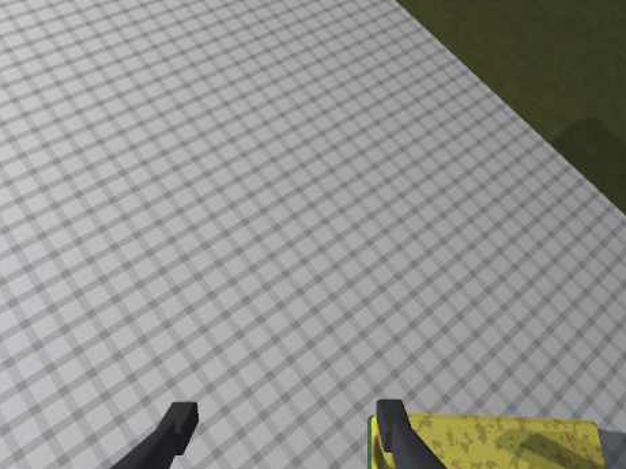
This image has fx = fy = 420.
is the camera less than 100 millimetres away from the surface at (x=93, y=275)
Yes or no?
no
Say the depth of the surface at (x=183, y=339). (in mm) Tell me briefly.
The distance between the lens and the surface at (x=183, y=339) is 187 millimetres.
Would the surface at (x=286, y=233) be farther from the viewpoint than the surface at (x=421, y=121)? Yes or no?
no
If I'm looking through this camera, how far away is the surface at (x=425, y=154)? (in mm) Tell me briefly.
Relative to the camera, the surface at (x=425, y=154) sits at a depth of 252 millimetres.
From the camera, how far is the surface at (x=44, y=90)? (in mm) Tell me briefly.
The distance from the camera to the surface at (x=44, y=90) is 236 millimetres.
How far is the surface at (x=44, y=90) away from the surface at (x=286, y=233)? (in mm) Tell me briefly.
Going straight from the surface at (x=44, y=90) to the surface at (x=286, y=233) covers 154 millimetres.
How far away does the surface at (x=359, y=218) sit from the point where this was shot? (in mm) Tell me briefly.
The range from the camera to the surface at (x=359, y=218) is 227 millimetres.
